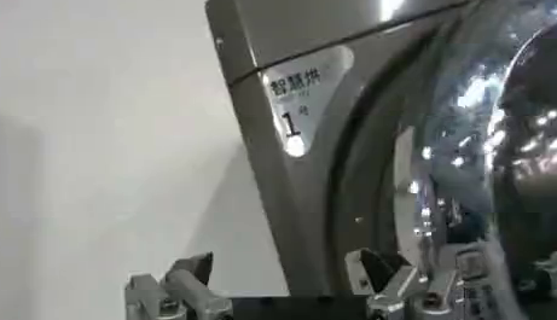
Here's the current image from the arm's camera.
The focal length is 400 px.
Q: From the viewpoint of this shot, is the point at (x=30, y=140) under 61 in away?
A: Yep.
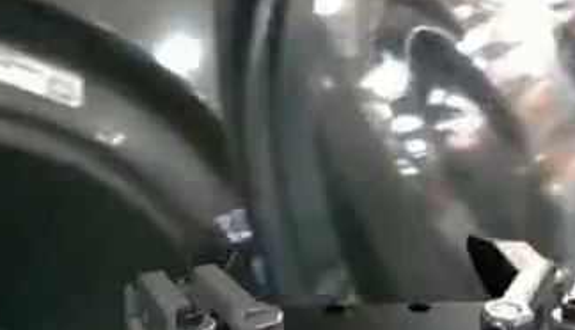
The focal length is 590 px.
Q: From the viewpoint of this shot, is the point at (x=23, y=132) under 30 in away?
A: Yep.
